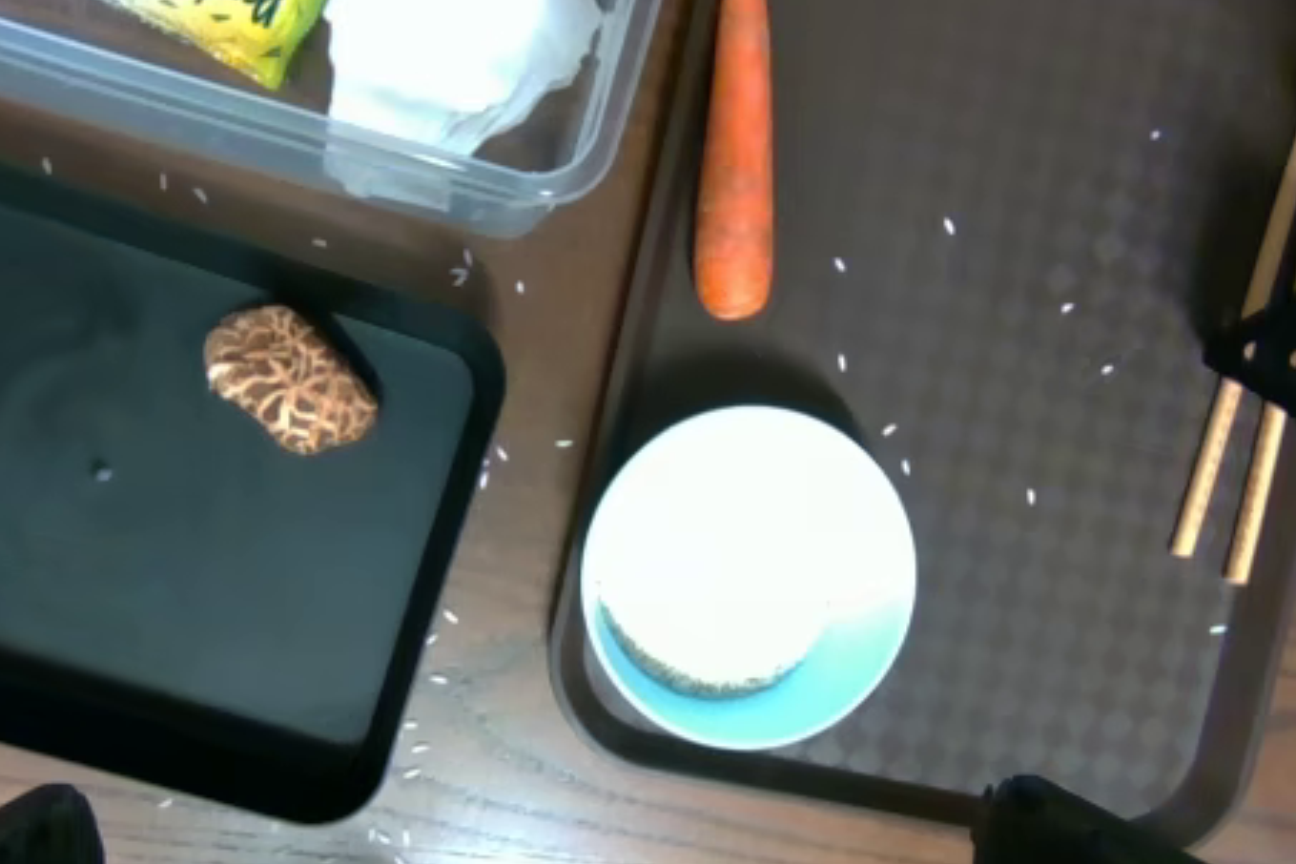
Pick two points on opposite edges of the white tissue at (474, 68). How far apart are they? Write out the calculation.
Real size ≈ 8.7 cm
Edges: (336, 68), (576, 68)
Apparent size = 576 - 336 = 240 px
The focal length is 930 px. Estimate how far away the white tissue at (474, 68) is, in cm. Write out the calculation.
Distance from the camera = focal length × real size / apparent size = 930 × 8.7 / 240 = 33.7 cm
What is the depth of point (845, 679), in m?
0.34
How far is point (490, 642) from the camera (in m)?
0.36
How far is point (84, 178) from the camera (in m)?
0.34
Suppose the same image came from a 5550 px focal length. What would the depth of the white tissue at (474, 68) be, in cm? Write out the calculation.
Distance from the camera = focal length × real size / apparent size = 5550 × 8.7 / 240 = 201.2 cm
